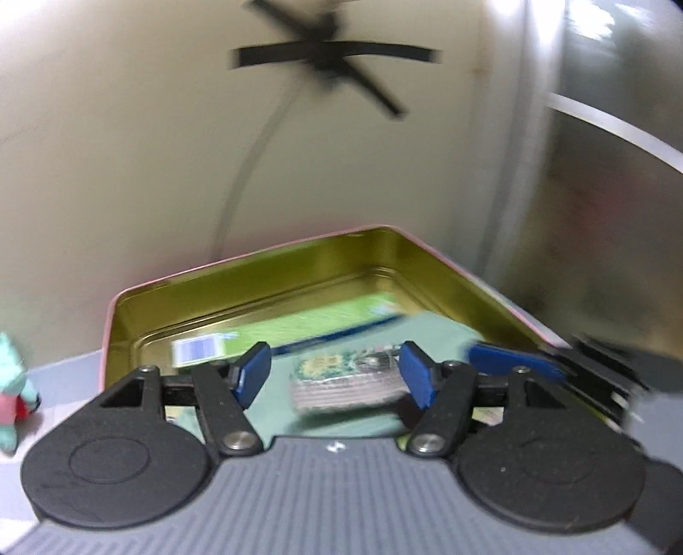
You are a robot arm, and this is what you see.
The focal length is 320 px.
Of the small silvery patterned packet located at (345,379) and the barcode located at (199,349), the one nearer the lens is the small silvery patterned packet.
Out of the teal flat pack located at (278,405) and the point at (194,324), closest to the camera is the teal flat pack located at (278,405).
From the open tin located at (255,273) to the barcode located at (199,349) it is 0.102 m.
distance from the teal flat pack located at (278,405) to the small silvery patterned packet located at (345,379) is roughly 0.045 m
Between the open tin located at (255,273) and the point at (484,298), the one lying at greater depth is the open tin located at (255,273).
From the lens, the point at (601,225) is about 0.315 m away.
